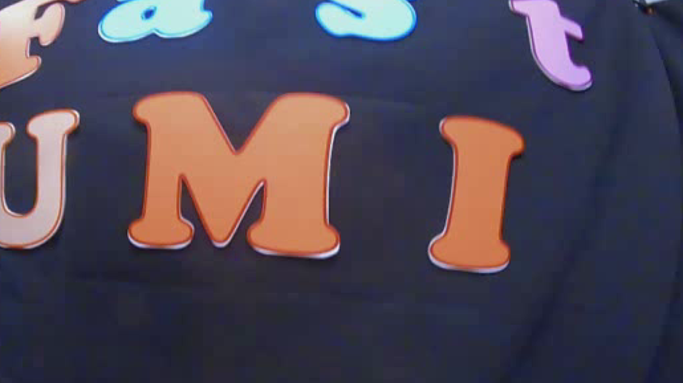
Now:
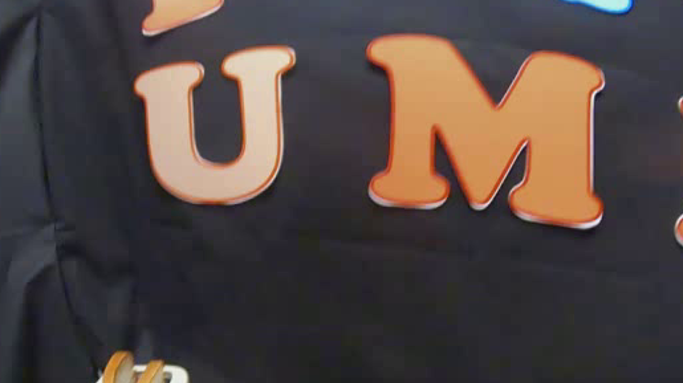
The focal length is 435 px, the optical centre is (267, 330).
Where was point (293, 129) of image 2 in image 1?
[74, 182]
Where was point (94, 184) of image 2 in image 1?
out of view
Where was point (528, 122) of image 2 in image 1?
[265, 164]
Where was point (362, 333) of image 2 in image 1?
[133, 358]
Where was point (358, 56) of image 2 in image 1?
[127, 114]
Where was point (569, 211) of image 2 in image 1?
[305, 243]
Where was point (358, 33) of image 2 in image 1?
[129, 94]
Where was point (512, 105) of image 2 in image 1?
[252, 149]
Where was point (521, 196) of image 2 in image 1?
[258, 233]
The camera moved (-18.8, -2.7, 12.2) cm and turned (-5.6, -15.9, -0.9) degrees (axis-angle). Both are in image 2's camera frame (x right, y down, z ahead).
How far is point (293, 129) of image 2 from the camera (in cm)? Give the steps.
In image 1: (74, 182)
Lens distortion: too large to triangulate
Depth by eye ~ 60.9 cm
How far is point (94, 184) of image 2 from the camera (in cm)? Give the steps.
In image 1: out of view, so can't triangulate
Depth by eye ~ 80.6 cm
